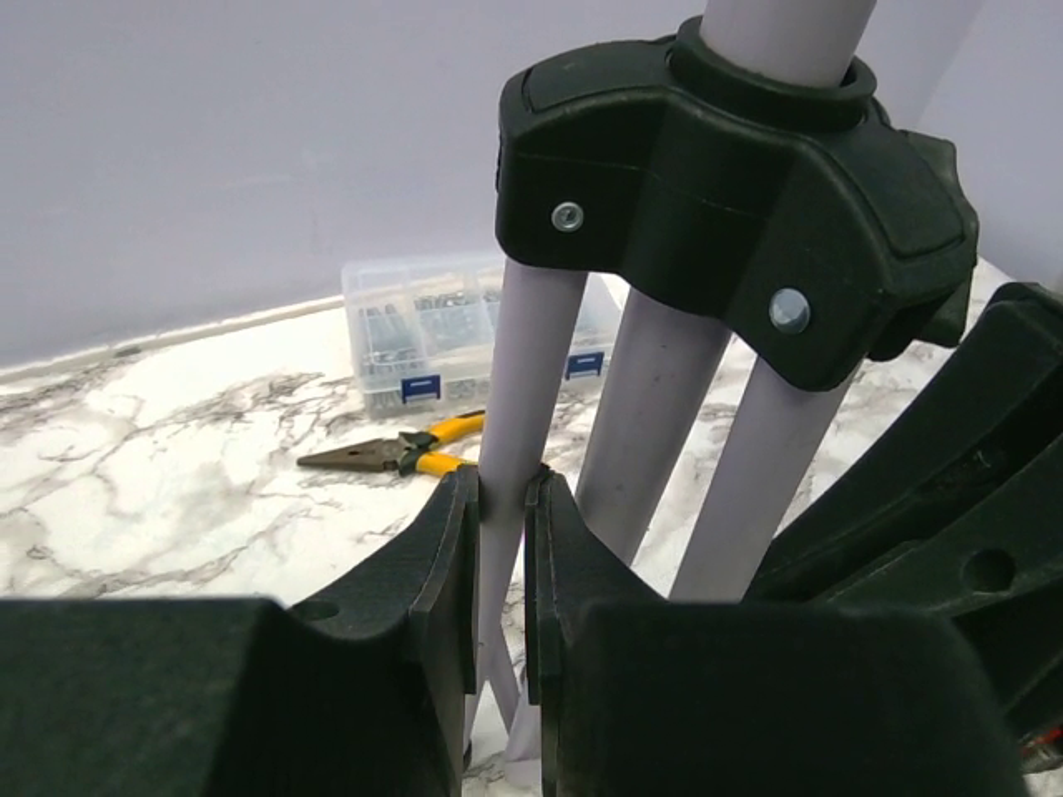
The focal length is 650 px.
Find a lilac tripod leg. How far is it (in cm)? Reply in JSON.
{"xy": [781, 424], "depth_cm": 9.7}
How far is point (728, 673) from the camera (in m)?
0.031
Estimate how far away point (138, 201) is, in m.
0.440
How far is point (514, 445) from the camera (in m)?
0.130
